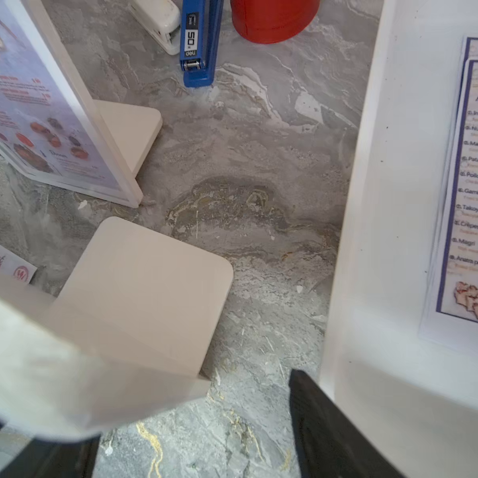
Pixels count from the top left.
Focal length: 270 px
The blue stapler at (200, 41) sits 286 mm from the gripper's fingertips.
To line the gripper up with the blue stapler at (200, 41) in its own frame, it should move 2 mm left and 130 mm up.
